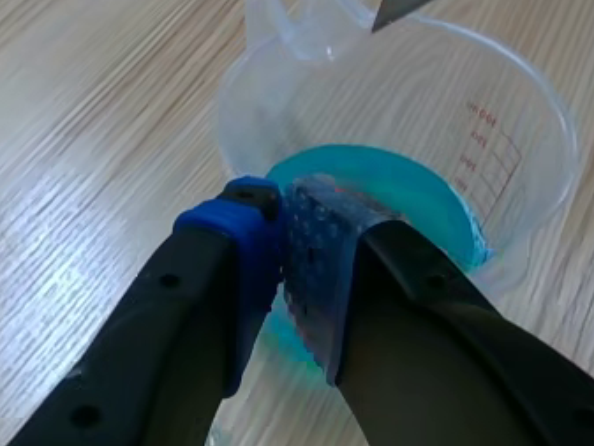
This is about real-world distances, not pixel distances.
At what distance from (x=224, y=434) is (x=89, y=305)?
0.211 feet

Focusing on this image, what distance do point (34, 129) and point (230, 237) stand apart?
205 millimetres

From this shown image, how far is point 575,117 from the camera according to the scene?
320 millimetres

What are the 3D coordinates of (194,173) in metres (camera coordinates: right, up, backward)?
(-0.041, 0.020, -0.274)

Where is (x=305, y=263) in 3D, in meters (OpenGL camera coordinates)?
(0.001, -0.007, -0.118)

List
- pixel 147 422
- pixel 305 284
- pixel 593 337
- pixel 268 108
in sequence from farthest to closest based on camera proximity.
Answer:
pixel 593 337 → pixel 268 108 → pixel 305 284 → pixel 147 422

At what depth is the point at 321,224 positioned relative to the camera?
0.365ft

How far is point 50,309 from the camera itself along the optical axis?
0.234 m

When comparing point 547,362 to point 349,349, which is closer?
point 547,362

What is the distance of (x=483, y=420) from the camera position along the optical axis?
0.248ft

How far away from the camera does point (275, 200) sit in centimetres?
11.8

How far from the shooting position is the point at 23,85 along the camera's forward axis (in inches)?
11.34

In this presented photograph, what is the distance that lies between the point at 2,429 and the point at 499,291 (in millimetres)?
176

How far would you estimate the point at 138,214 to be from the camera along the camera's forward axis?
260 mm

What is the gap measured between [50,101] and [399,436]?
23.8cm

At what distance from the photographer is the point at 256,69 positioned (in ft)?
0.675

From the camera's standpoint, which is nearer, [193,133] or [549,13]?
[193,133]

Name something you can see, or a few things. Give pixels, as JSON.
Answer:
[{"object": "beaker", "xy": [408, 122]}]
